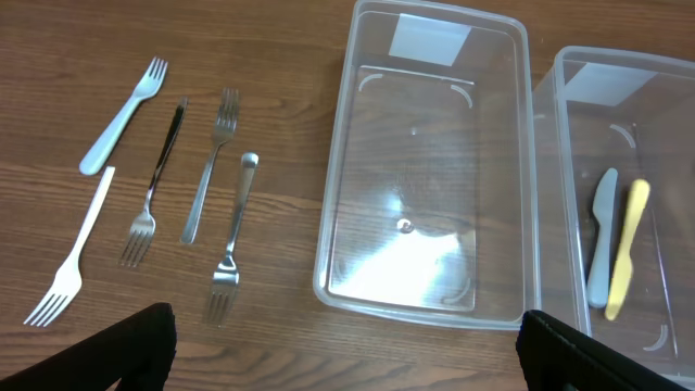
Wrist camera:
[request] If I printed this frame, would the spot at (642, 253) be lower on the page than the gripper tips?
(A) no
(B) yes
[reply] A
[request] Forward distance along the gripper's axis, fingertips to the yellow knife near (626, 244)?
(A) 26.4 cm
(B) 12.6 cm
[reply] A
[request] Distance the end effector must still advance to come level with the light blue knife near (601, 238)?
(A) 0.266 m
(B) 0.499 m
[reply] A
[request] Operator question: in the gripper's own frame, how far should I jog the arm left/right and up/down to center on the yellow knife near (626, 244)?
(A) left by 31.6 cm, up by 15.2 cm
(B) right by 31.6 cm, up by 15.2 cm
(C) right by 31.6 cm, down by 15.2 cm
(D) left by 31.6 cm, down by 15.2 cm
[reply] C
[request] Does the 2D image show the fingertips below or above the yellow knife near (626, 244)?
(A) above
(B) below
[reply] B
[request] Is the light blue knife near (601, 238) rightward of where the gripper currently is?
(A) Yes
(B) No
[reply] A
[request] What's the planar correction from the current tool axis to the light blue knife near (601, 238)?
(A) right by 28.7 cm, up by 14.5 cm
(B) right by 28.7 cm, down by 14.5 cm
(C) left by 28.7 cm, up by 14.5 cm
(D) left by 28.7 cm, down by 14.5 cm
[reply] B
